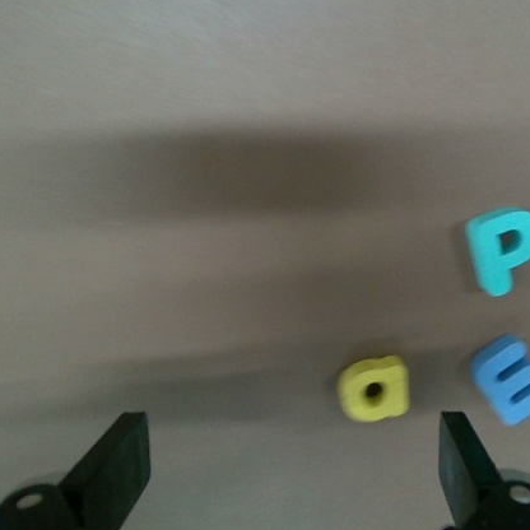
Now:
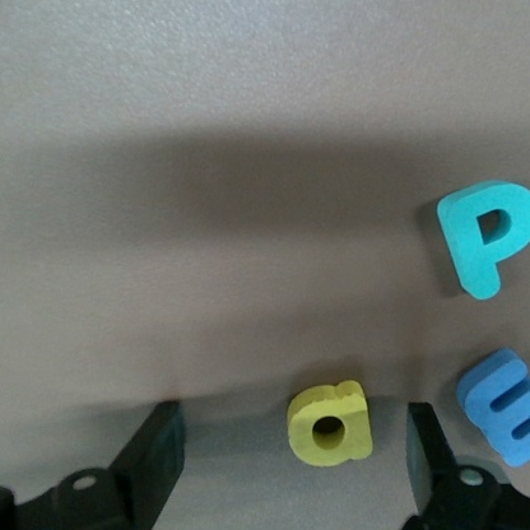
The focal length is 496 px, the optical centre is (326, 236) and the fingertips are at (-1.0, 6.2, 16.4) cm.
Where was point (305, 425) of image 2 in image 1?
[356, 389]
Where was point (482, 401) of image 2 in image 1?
[490, 374]
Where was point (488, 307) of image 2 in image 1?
[500, 301]
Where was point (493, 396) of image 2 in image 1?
[499, 370]
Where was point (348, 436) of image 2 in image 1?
[390, 398]
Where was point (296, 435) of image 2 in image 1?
[348, 397]
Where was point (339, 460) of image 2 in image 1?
[381, 416]
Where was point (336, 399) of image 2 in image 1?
[381, 369]
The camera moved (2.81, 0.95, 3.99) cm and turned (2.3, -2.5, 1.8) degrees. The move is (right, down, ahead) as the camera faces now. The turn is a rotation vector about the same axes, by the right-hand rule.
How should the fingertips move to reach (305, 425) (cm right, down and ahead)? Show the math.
In image 1: (356, 389)
Lens distortion: small
Corrected for the turn = (356, 389) rotated by (-2.3, 2.5, -1.8) degrees = (384, 410)
Parallax in x = 384 - 305 = 79 px
Pixels from centre = 384 - 326 = 58 px
Depth = (focal length * move right - pixels from centre * move ahead) / parallax = (496 * 2.81 - 58 * 3.99) / 79 = (1393.76 - 231.42) / 79 = 1162.34 / 79 = 14.7 cm
Right of the camera = (x - centre x) * depth / focal length = (305 - 326) * 14.7 / 496 = -0.6 cm
Down from the camera = (y - centre y) * depth / focal length = (425 - 236) * 14.7 / 496 = 5.6 cm
Offset = (right, down, depth) - fingertips = (-0.6, 5.6, 14.7) - (-1.0, 6.2, 16.4) = (0.4, -0.6, -1.7) cm
Between the fingers? yes
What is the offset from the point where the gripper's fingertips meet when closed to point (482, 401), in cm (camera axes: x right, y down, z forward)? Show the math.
In image 1: (490, 374)
Lens distortion: small
Corrected for the turn = (490, 374) rotated by (-2.3, 2.5, -1.8) degrees = (521, 392)
Parallax in x = 521 - 482 = 39 px
Pixels from centre = 521 - 326 = 195 px
Depth = (focal length * move right - pixels from centre * move ahead) / parallax = (496 * 2.81 - 195 * 3.99) / 39 = (1393.76 - 778.05) / 39 = 615.71 / 39 = 15.8 cm
Right of the camera = (x - centre x) * depth / focal length = (482 - 326) * 15.8 / 496 = 5.0 cm
Down from the camera = (y - centre y) * depth / focal length = (401 - 236) * 15.8 / 496 = 5.3 cm
Offset = (right, down, depth) - fingertips = (5.0, 5.3, 15.8) - (-1.0, 6.2, 16.4) = (6.0, -0.9, -0.6) cm
Between the fingers? no
